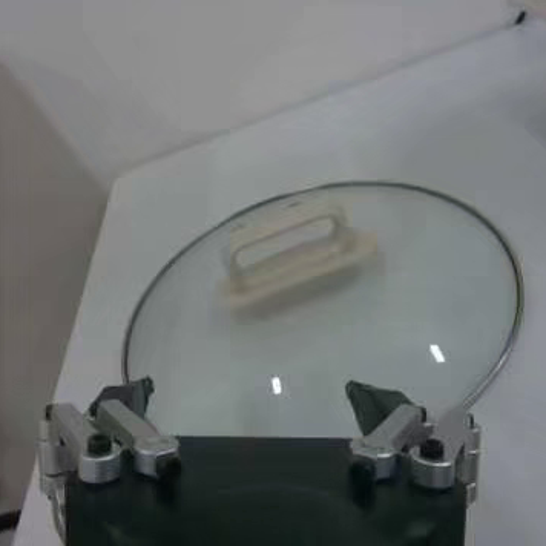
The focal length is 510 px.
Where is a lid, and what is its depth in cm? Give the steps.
Position in the image: (350, 282)
Edges: (135, 309), (520, 309)
Apparent size = 520 - 135 = 385 px
Physical size: about 28.1 cm
Distance = focal length * physical size / apparent size = 510 * 28.1 / 385 = 37.2 cm
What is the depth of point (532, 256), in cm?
32.6
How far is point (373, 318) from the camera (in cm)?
33.0
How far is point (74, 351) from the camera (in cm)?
41.5
